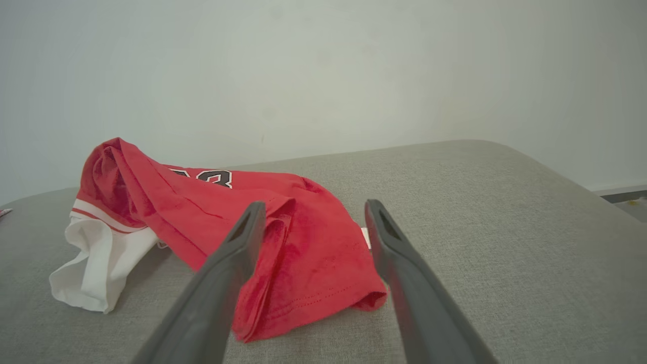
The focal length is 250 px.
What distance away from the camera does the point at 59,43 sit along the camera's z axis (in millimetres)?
483

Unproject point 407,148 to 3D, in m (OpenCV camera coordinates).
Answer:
(0.152, -0.096, 0.455)

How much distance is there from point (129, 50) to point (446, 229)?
2.232 feet

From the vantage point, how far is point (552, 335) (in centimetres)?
16.1

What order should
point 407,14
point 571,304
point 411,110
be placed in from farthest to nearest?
point 411,110
point 407,14
point 571,304

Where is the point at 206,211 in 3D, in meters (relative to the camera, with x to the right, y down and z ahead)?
(-0.106, 0.010, 0.220)

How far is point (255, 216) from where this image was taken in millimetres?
100

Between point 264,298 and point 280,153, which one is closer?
point 264,298

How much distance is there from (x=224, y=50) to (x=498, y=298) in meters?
0.605

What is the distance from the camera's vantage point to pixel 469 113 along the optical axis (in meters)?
0.576

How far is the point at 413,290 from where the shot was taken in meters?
0.069

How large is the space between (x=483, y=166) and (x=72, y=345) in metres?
0.501

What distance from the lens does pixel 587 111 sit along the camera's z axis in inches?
22.57

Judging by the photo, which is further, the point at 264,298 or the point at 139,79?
the point at 139,79

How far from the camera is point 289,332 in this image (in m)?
0.182

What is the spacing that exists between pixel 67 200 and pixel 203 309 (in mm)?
536

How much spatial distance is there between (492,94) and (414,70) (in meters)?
0.194

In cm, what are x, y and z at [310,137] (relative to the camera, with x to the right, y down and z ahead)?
(-3.5, -15.2, 59.7)

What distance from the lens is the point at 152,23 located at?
47.7cm

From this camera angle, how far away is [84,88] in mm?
527

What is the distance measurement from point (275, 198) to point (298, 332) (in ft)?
0.384

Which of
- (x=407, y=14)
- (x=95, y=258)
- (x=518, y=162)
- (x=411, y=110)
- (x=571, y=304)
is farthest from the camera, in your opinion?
(x=411, y=110)

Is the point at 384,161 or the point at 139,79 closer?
the point at 384,161
